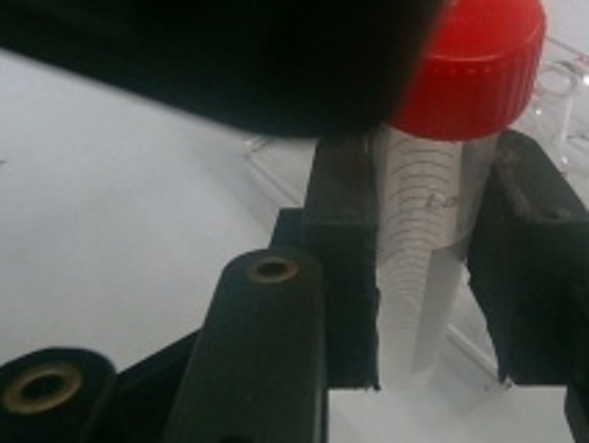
the point at column 529, row 264 distance from viewpoint - 3 inches.
the point at column 51, row 209 distance from viewpoint - 11 inches.
the point at column 446, row 422 distance from viewpoint - 7 inches.
